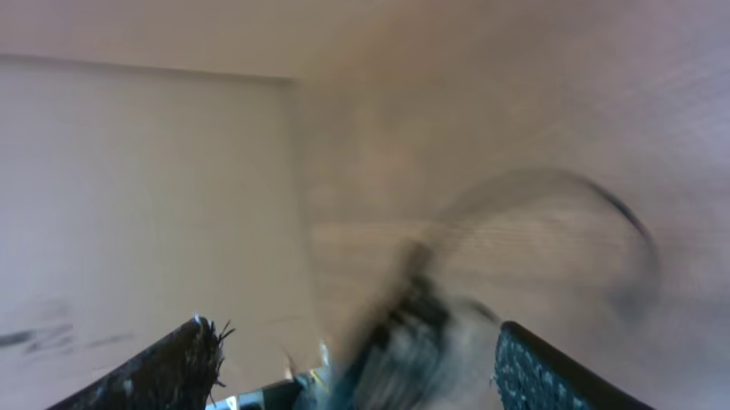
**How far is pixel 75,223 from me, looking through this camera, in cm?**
Approximately 75.2 centimetres.

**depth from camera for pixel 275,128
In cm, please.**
Around 98.2 centimetres.

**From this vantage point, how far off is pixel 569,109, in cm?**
36.0 centimetres, roughly.

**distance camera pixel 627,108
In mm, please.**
Close to 317 millimetres.

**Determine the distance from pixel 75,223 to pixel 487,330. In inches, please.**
Close to 31.8 inches.

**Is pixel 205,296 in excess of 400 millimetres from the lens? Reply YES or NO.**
YES

